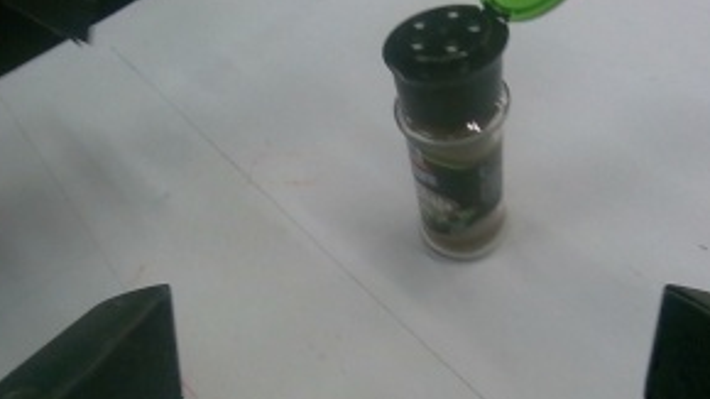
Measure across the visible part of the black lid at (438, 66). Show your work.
True span ≈ 3.6 cm
Edge pixels: (388, 66), (500, 66)
Apparent span = 500 - 388 = 112 px
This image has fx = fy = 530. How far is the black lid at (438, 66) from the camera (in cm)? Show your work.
Distance from the camera = focal length × true span / apparent span = 530 × 3.6 / 112 = 17.0 cm
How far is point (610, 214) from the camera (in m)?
0.244
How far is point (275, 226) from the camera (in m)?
0.284
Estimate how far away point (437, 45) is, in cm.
16.6
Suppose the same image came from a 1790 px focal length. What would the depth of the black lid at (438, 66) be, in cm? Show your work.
Distance from the camera = focal length × true span / apparent span = 1790 × 3.6 / 112 = 57.5 cm
